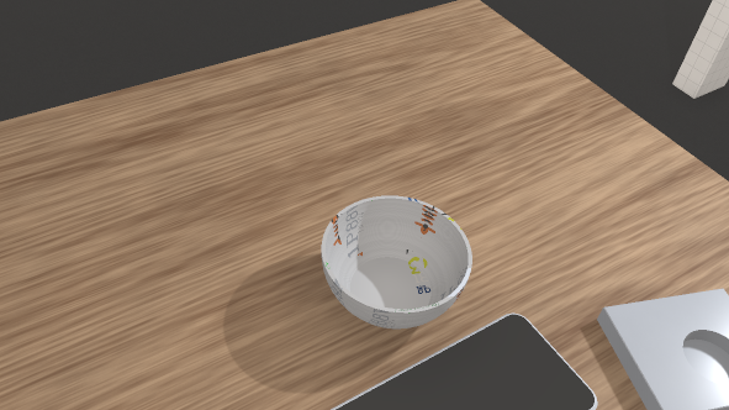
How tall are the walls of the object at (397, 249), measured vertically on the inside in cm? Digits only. 3.7
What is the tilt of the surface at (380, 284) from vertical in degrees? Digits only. 90
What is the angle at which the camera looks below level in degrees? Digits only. 46
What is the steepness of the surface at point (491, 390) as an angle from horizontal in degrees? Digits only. 0
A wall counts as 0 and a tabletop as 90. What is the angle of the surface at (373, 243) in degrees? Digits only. 37
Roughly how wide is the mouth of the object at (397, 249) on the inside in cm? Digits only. 8.2
